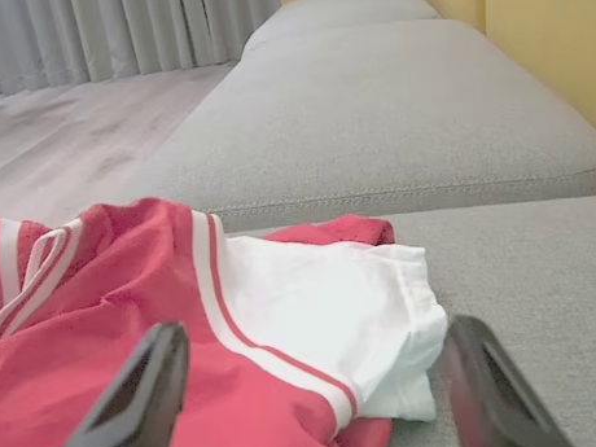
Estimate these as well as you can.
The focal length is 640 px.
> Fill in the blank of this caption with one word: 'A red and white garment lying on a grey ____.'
sofa
> Please report the distance between the lens and the spot at (165, 55). I need it in centimeters. Answer in JSON.
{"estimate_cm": 372.6}
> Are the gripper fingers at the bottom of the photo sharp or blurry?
blurry
> What's the depth to the garment at (88, 359), in centimeters? Answer in JSON.
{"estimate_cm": 24.3}
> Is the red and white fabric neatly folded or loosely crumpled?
loosely crumpled
> Which is the more distant of the spot at (80, 257) and the spot at (391, 127)? Answer in JSON.
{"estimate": "spot at (391, 127)"}
